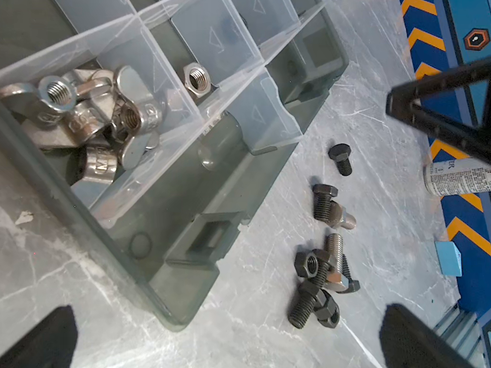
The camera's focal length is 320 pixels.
From the tips of the fingers, how far forward along the approach axis is the black screw at x=325, y=191? about 20.4 centimetres
I need to center on the hex nut at x=306, y=261. Shift left or right? right
gripper has to go right for the black screw at x=325, y=191? yes
Approach-axis distance from fingertips to the hex nut at x=306, y=261, please. about 15.1 centimetres
